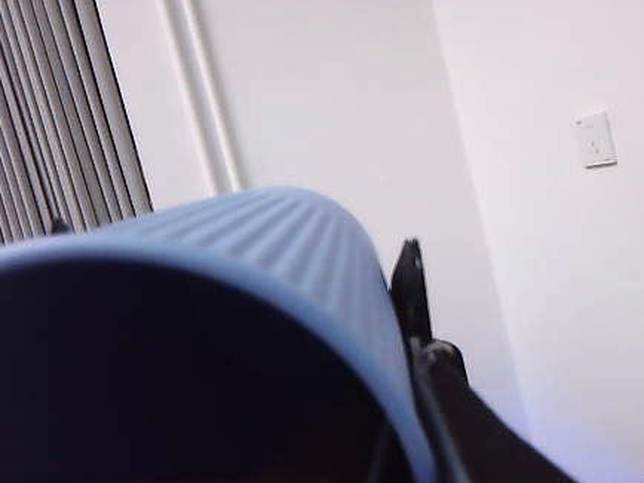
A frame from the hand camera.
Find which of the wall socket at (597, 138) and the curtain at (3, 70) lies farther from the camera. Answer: the curtain
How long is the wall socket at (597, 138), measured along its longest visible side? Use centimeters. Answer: 9.1 centimeters
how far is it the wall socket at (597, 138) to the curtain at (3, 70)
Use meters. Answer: 1.144 meters
